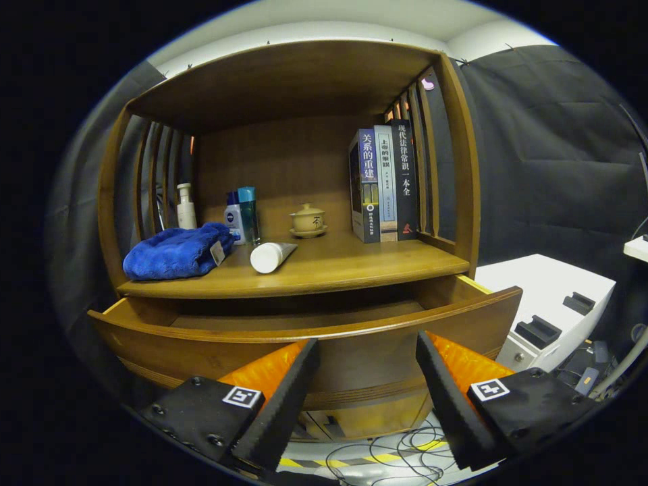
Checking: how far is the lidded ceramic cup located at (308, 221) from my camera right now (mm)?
approx. 514 mm
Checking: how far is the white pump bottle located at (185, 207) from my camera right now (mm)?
approx. 478 mm
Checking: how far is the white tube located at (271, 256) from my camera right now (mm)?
approx. 288 mm
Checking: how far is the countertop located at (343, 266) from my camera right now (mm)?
approx. 290 mm
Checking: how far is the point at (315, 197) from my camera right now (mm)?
approx. 600 mm
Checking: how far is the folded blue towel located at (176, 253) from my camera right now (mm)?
approx. 284 mm
